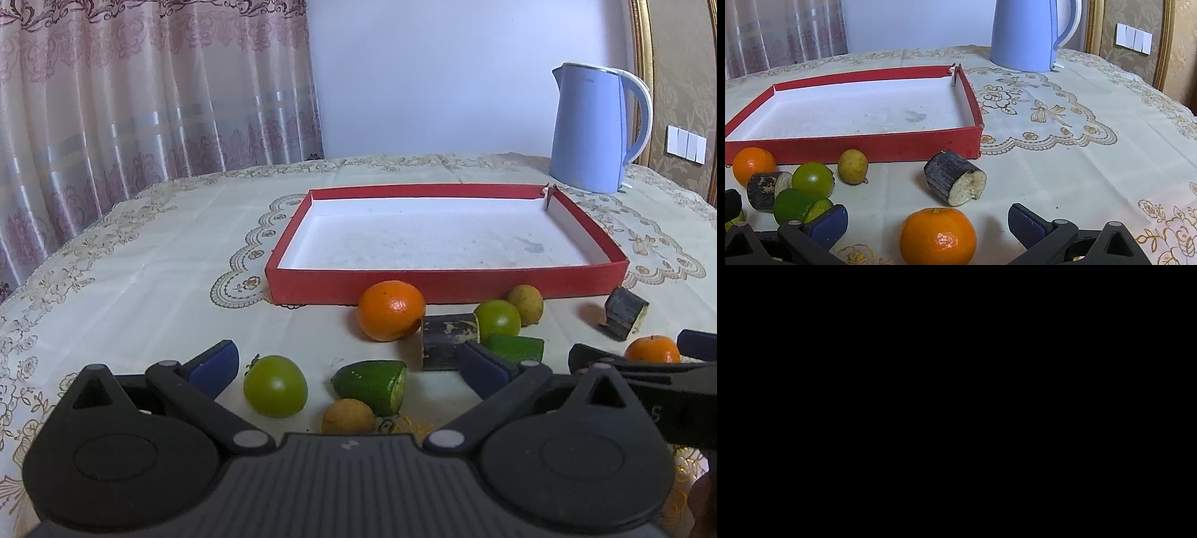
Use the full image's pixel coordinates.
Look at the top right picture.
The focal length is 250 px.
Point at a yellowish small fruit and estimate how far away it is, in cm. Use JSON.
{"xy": [853, 166], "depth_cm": 20.0}
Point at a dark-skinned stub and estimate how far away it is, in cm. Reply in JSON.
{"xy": [954, 181], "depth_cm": 17.3}
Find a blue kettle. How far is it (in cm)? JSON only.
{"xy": [1029, 20], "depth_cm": 43.4}
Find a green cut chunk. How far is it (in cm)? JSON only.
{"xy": [801, 205], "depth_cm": 15.0}
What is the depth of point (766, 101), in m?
0.341
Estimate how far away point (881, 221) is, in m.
0.178
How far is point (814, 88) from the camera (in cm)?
37.3
